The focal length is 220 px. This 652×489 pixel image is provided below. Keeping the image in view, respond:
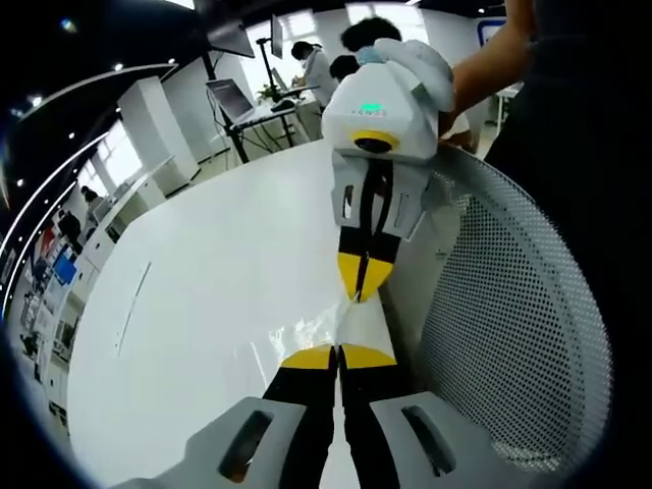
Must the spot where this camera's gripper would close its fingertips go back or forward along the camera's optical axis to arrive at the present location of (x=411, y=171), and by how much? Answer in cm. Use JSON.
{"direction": "forward", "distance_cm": 2.6}

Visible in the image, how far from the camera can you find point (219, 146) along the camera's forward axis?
395.8 cm

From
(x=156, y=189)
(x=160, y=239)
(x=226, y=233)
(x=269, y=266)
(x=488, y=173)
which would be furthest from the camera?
(x=156, y=189)

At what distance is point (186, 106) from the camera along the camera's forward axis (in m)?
3.119

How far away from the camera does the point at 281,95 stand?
1.455 metres

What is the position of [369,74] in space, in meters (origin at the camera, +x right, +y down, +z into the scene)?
(0.020, -0.094, 0.090)

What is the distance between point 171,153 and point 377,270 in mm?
4642

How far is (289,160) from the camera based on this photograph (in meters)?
0.656

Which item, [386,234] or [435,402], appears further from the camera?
[386,234]

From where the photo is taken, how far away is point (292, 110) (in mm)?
695

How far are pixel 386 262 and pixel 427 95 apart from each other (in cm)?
12.8

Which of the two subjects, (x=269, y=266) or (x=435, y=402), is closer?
(x=435, y=402)

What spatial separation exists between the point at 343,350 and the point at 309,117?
6.797ft

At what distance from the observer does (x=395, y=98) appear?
87mm

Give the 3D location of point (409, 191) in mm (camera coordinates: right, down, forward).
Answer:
(59, -42, 154)

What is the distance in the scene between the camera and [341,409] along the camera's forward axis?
0.175 metres

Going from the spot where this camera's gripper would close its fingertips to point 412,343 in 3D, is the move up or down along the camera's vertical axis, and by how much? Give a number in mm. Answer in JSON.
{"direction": "down", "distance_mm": 64}

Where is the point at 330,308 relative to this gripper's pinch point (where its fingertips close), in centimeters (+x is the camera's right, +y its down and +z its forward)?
(0.0, 2.9, 14.4)

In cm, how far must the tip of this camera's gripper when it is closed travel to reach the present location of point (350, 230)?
8.6

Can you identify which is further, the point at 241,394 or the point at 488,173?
the point at 241,394

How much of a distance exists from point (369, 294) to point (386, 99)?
0.150m

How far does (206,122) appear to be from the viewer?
3.518m

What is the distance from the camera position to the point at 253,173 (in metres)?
0.659

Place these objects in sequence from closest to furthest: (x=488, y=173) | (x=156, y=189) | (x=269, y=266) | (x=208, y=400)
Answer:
(x=488, y=173), (x=208, y=400), (x=269, y=266), (x=156, y=189)

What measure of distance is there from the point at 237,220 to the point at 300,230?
185 mm

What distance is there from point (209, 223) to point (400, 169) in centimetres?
51.5

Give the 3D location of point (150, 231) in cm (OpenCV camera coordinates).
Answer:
(-71.4, -5.4, 62.2)
